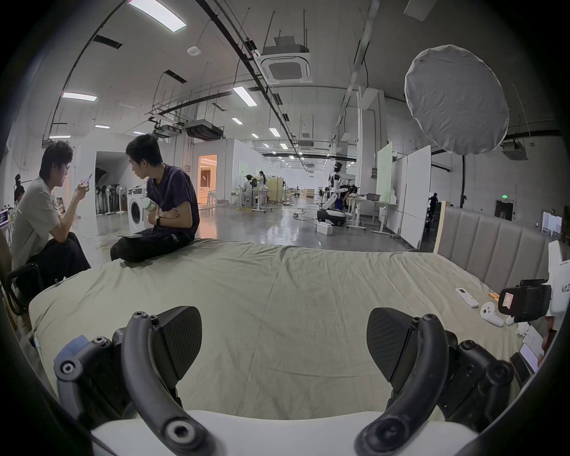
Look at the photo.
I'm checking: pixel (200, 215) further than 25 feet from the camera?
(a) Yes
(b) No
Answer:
b
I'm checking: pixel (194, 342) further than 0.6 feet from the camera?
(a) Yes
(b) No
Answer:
b
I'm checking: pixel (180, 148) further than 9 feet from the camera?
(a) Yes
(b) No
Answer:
a
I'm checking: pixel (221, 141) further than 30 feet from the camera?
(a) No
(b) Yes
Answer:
a
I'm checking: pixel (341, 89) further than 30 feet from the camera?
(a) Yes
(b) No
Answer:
b
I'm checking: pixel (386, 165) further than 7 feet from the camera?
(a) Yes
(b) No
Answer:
a
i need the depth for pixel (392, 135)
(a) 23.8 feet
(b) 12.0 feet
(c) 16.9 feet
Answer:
c
